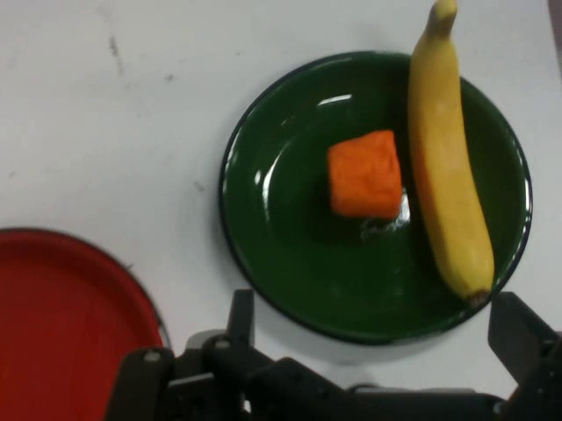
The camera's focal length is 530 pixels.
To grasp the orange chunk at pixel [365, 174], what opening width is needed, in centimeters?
4.8
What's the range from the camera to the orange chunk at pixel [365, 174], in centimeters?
35.6
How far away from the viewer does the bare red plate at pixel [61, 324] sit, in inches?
14.8
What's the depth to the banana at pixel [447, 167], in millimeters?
371
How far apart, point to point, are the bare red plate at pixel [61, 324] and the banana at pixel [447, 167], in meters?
0.291
